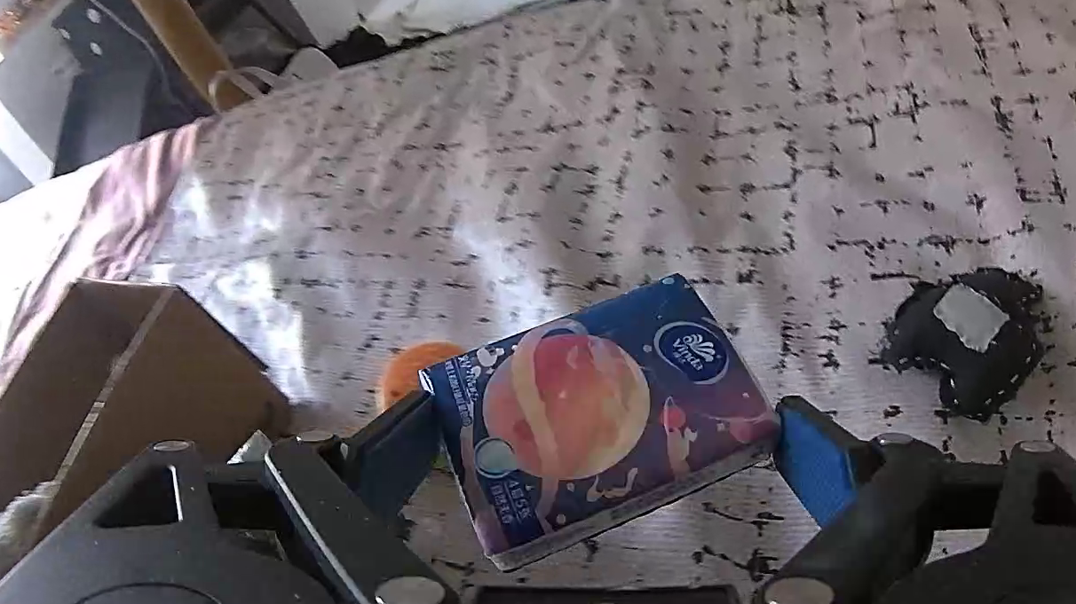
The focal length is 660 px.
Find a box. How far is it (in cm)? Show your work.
Pixel: (575, 426)
Edge pixels: (457, 474), (736, 354)
Size in the image = √((736 - 457)² + (474 - 354)²) = 304 px
Physical size ≈ 6.0 cm
Depth = focal length × physical size / size in the image = 660 × 6.0 / 304 = 13.0 cm
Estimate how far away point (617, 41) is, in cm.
41.2
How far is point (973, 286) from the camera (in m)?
0.211
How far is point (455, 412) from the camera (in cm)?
12.3
